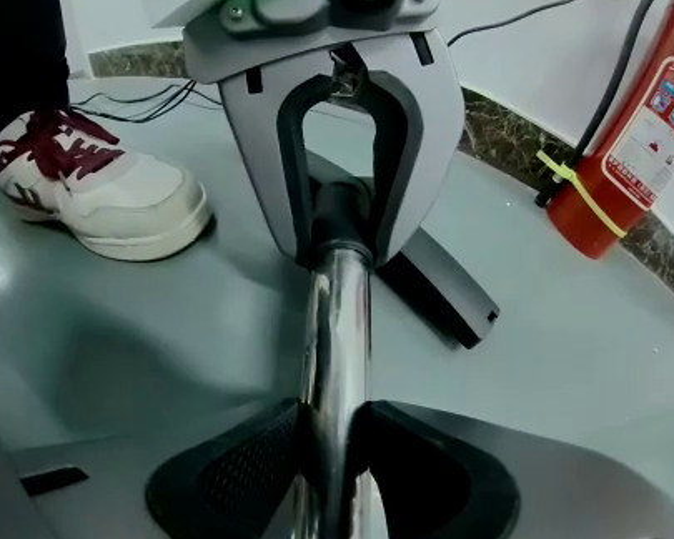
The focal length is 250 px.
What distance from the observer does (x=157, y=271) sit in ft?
0.597

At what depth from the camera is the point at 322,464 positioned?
0.088 m

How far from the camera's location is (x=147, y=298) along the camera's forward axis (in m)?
0.168

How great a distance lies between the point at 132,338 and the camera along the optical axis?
0.149 m

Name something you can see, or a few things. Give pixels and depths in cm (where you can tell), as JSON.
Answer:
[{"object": "tube", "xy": [338, 346], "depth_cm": 10.8}, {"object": "red fire extinguisher", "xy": [639, 123]}]

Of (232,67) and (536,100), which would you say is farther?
(536,100)

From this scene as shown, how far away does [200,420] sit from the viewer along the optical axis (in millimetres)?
130

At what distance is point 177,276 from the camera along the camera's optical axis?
0.601ft

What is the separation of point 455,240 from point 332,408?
0.750 feet

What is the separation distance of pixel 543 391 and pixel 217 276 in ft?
0.972

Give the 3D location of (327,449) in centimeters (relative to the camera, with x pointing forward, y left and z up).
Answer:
(9.1, 0.4, -7.5)

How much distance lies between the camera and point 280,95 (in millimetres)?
93

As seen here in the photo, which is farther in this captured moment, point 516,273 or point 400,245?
point 516,273

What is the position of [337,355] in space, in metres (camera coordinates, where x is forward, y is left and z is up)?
(0.106, 0.000, -0.038)

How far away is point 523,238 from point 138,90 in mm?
811

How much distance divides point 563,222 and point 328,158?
0.376 meters

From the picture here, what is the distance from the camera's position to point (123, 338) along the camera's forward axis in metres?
0.147

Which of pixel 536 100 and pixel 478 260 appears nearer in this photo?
pixel 478 260
